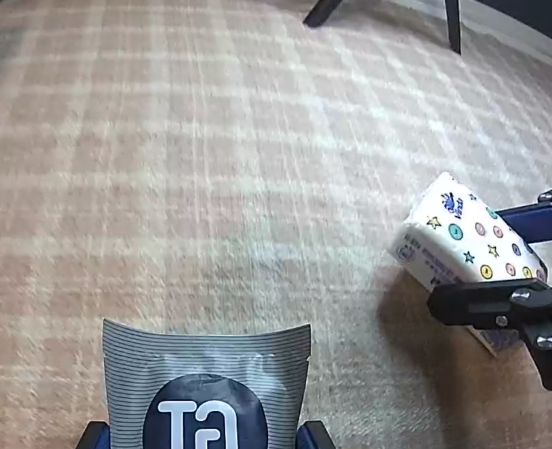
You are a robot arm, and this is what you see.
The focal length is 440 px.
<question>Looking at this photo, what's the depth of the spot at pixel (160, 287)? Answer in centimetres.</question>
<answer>The spot at pixel (160, 287) appears at a camera distance of 17.8 cm.</answer>
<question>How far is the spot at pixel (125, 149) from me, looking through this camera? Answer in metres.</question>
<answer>The spot at pixel (125, 149) appears at a camera distance of 0.221 m.</answer>
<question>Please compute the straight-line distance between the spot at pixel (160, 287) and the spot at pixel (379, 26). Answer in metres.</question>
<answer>Between the spot at pixel (160, 287) and the spot at pixel (379, 26), the distance is 0.355 m.</answer>
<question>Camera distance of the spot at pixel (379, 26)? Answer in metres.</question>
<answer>The z-distance from the camera to the spot at pixel (379, 26) is 0.403 m.</answer>
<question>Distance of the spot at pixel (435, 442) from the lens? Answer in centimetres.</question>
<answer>The depth of the spot at pixel (435, 442) is 16.7 cm.</answer>
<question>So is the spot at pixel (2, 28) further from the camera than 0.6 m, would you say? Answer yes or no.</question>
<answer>no</answer>
